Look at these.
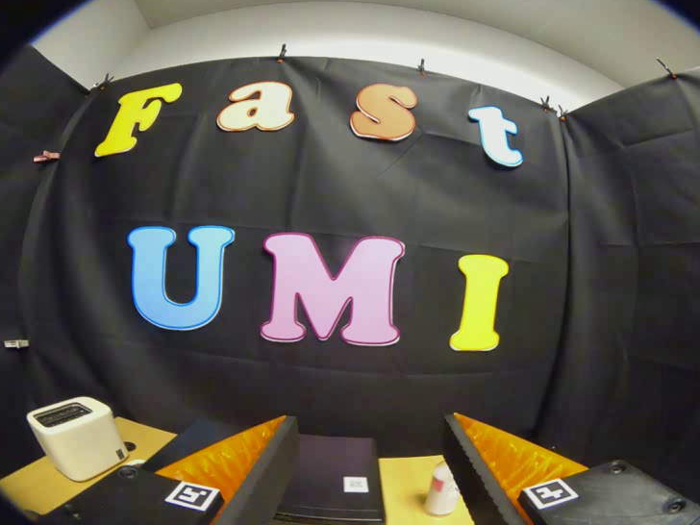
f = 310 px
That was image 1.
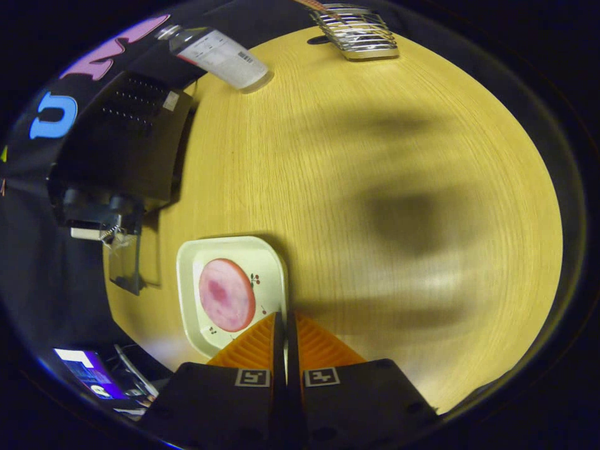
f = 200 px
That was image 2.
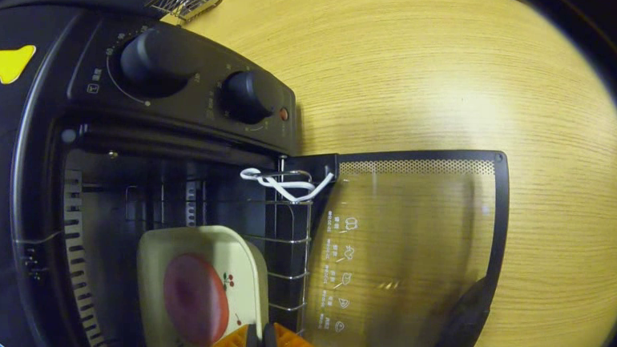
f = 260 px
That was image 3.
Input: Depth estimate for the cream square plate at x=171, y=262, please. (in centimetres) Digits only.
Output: 17.2
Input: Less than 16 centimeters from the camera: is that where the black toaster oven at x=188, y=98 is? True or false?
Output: True
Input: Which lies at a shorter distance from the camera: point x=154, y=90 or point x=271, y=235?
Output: point x=154, y=90
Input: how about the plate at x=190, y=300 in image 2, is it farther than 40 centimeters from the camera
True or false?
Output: False
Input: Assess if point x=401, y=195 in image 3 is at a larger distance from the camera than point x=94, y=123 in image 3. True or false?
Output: True
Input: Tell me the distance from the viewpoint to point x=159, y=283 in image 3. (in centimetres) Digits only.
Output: 17.2
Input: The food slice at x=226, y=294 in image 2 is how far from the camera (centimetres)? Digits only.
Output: 17.4
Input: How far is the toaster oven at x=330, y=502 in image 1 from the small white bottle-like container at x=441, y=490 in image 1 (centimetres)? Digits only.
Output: 23.1
